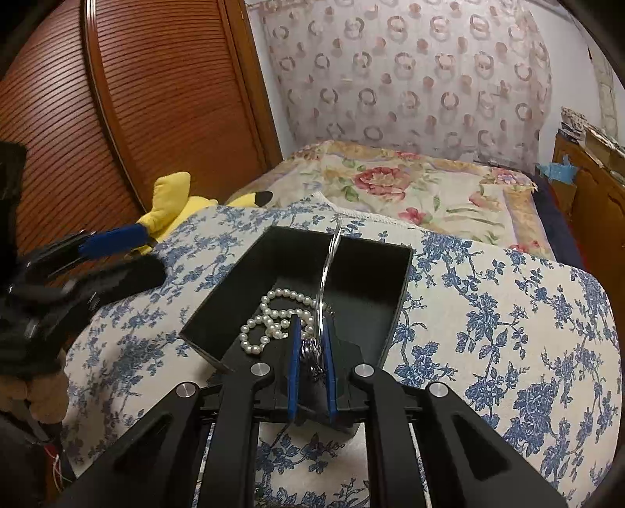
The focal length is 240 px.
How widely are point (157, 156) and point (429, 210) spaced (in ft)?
3.289

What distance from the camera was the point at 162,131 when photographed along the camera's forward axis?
2.203 ft

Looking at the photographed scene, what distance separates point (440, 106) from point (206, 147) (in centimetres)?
162.5

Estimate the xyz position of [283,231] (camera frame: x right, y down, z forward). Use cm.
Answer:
(-2.4, -2.9, 21.1)

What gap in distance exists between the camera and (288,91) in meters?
1.723

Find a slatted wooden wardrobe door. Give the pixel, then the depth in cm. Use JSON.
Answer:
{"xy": [163, 102], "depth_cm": 62.6}

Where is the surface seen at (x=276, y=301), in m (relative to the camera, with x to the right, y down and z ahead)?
(-0.032, 0.035, 0.221)

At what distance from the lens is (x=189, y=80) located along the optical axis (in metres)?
0.681

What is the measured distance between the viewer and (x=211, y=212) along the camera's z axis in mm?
398

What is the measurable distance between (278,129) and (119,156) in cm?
171.1

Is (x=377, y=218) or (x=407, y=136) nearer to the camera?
(x=377, y=218)

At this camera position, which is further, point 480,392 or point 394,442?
point 480,392

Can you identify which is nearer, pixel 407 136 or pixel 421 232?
pixel 421 232

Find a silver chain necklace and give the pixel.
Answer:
(320,304)

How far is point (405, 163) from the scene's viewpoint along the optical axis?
1.052 meters

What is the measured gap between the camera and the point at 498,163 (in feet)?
4.455

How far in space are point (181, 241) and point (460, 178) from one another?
3.566 feet

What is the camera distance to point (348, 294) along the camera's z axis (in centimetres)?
21.2

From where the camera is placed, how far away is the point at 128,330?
0.755ft
